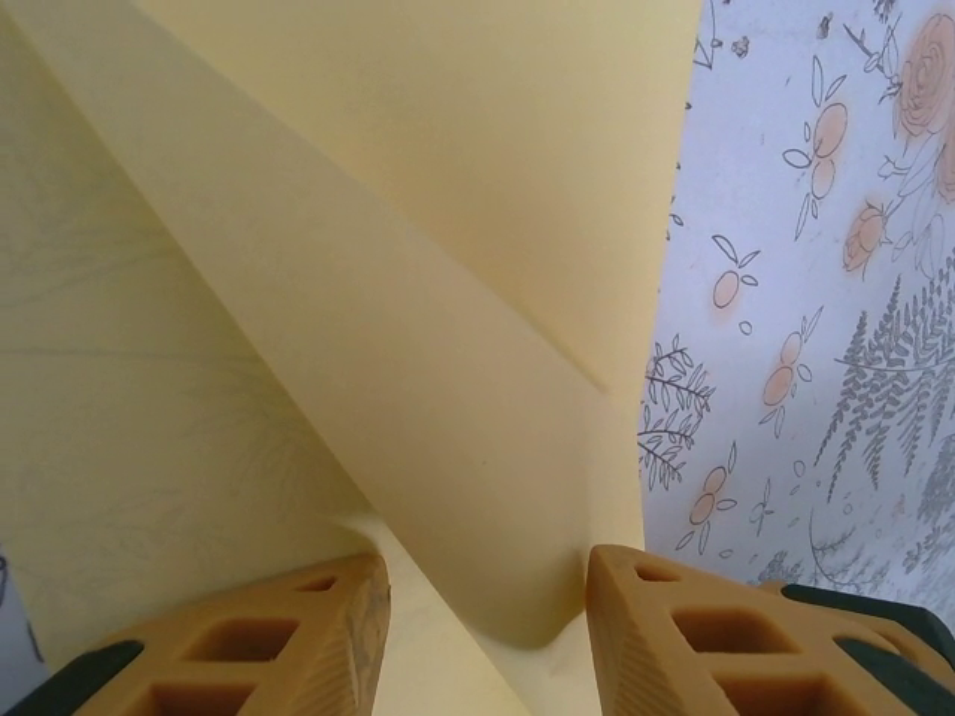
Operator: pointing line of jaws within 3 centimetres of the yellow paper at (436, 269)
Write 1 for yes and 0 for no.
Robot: 0
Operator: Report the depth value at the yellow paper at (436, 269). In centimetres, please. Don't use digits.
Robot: eight centimetres
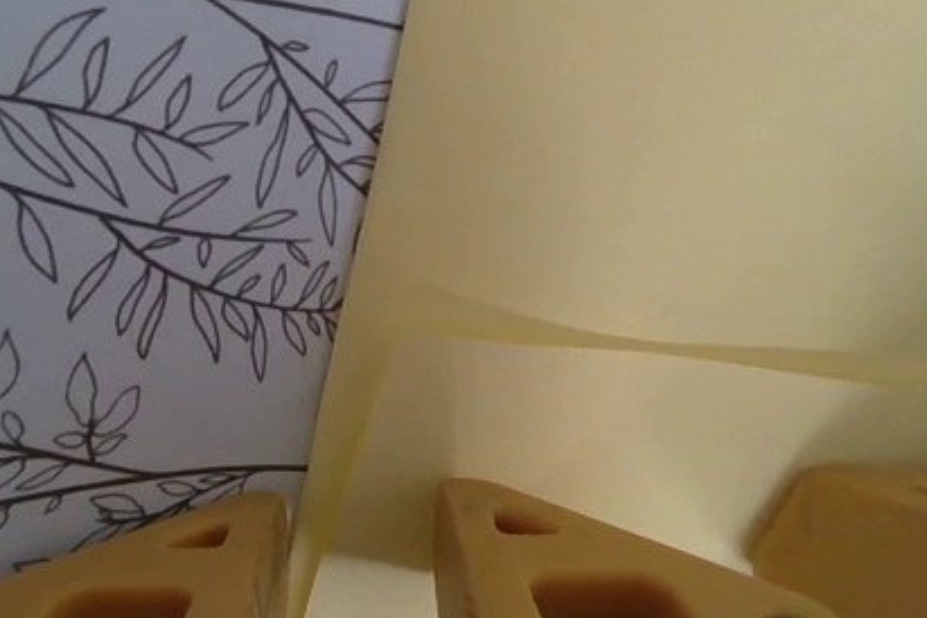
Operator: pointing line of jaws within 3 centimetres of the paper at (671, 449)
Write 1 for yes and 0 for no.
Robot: 0
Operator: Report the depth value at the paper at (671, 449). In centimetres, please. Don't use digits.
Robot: eleven centimetres
